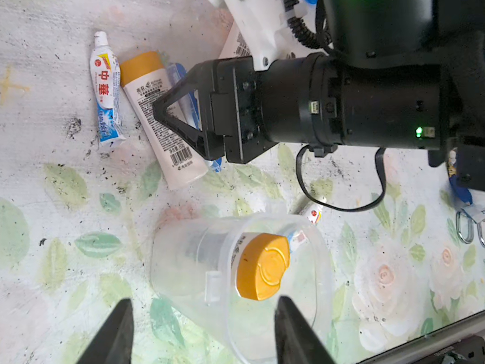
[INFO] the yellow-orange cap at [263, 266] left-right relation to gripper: right
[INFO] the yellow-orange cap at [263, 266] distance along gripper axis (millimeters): 77
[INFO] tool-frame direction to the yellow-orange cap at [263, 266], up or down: down
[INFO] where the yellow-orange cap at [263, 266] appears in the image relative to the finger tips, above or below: above
